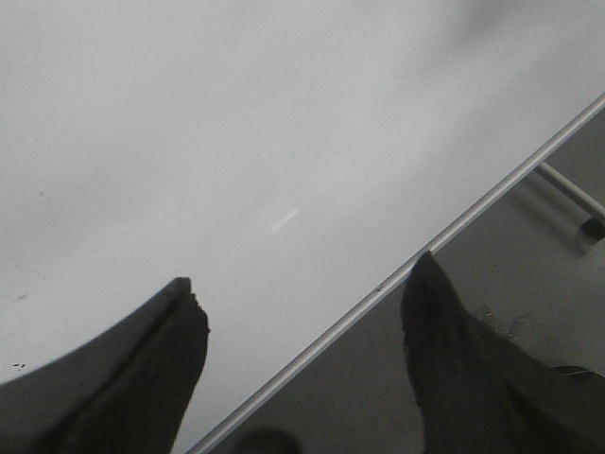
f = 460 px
true distance the point at (217,346) to the point at (441,61) (centimetres): 30.9
more distant of the point at (191,196) / the point at (407,133): point at (407,133)
distance the point at (354,430) to the point at (176,351) (centimetres): 99.8
3D distance between the point at (191,196) and the point at (154,104) (centimetres): 7.0
distance from camera to the point at (217,346) (centimetres): 39.4
range to the point at (441,61) (centimetres): 40.0
the point at (354,430) depth from viewpoint (centimetres): 98.3
